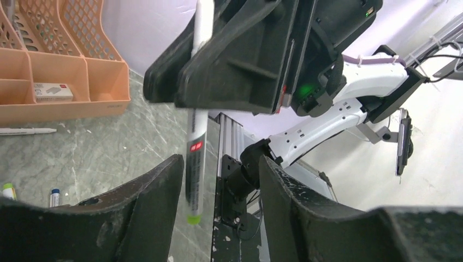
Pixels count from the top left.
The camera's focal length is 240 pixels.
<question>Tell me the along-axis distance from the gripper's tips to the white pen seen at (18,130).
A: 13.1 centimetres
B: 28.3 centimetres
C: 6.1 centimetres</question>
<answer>A</answer>
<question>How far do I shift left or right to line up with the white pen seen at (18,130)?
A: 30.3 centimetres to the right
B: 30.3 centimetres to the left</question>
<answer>B</answer>
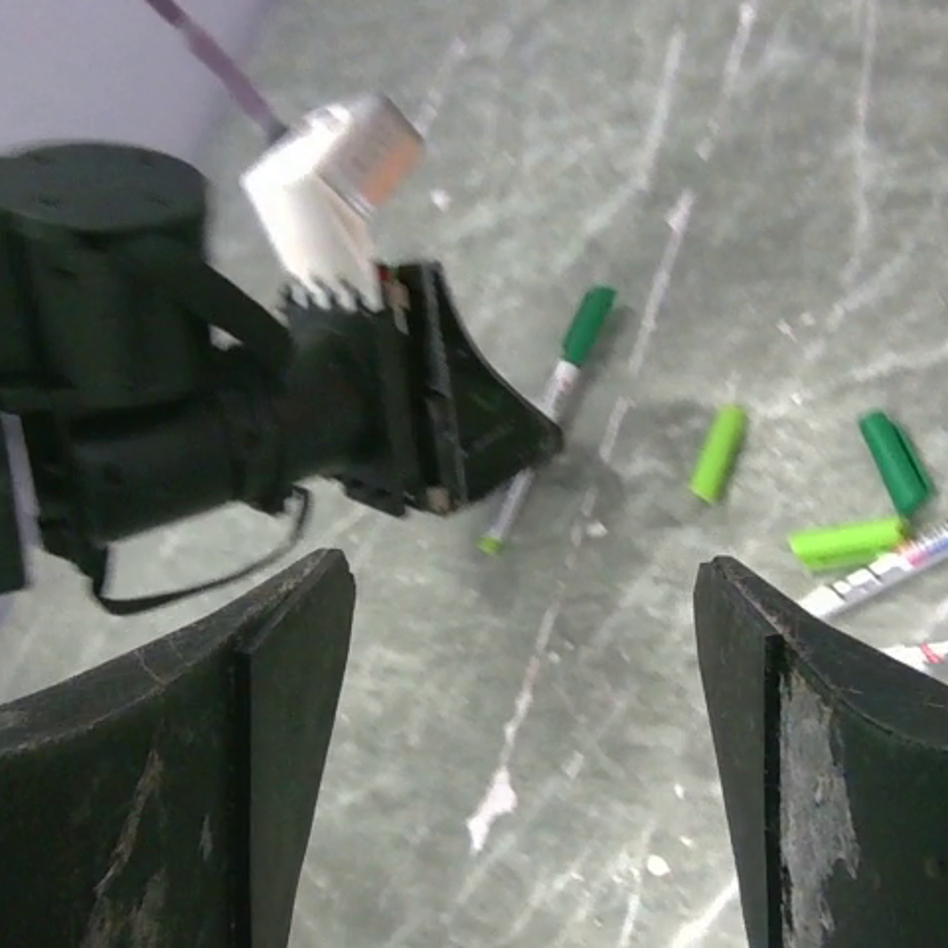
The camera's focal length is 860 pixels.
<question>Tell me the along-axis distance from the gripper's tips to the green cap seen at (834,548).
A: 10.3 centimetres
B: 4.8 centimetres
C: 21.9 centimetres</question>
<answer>A</answer>
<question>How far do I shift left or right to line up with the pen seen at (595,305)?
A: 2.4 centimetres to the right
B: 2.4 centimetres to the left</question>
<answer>A</answer>
